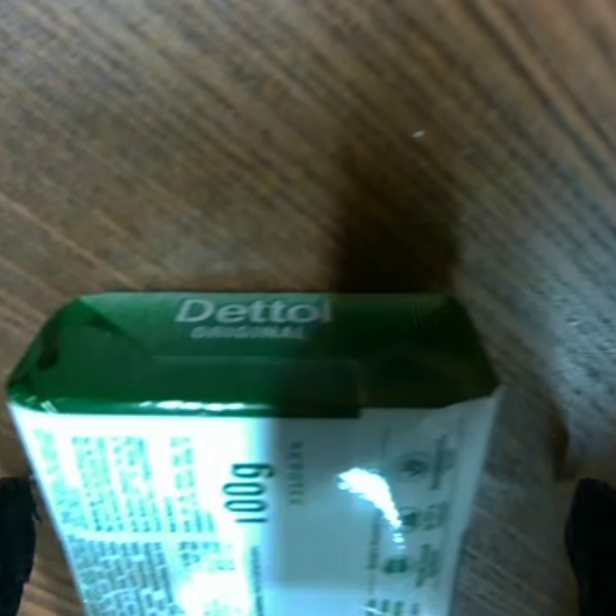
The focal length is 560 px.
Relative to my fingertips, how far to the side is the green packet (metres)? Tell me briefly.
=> Roughly 0.004 m to the left for the green packet.
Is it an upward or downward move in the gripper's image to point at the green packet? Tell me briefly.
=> Up, toward the green packet.
